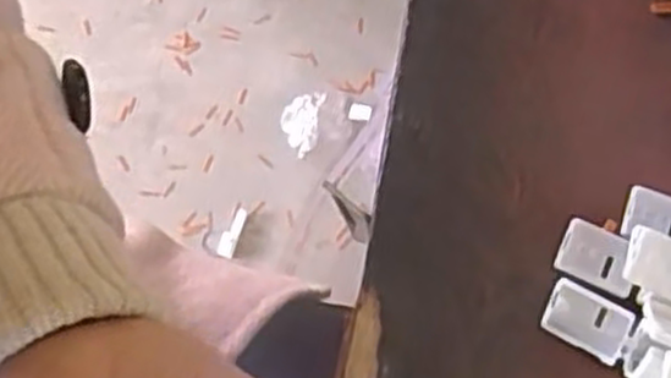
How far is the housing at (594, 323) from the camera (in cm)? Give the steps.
Opposite edges: (547, 302), (630, 344)
True span ≈ 3.1 cm
Apparent span = √((630 - 547)² + (344 - 302)²) = 93 px
Focal length ≈ 940 px
Distance from the camera = focal length · true span / apparent span = 940 · 3.1 / 93 = 31.3 cm
